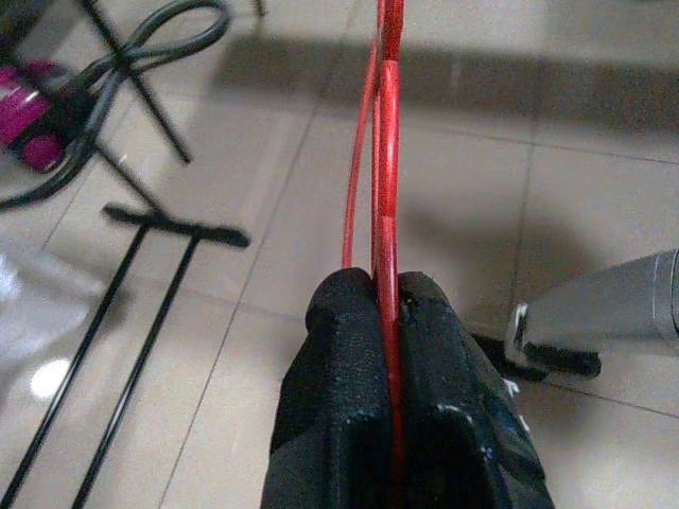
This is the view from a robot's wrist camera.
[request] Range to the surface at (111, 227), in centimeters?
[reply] 102.2 centimeters.
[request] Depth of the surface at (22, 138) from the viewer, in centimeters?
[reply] 103.8 centimeters.
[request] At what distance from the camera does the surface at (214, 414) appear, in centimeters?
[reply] 83.9 centimeters.
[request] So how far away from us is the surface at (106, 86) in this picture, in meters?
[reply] 1.168 meters.
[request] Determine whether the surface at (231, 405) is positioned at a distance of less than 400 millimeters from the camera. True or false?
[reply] False.
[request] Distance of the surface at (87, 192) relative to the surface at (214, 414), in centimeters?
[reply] 66.1 centimeters.
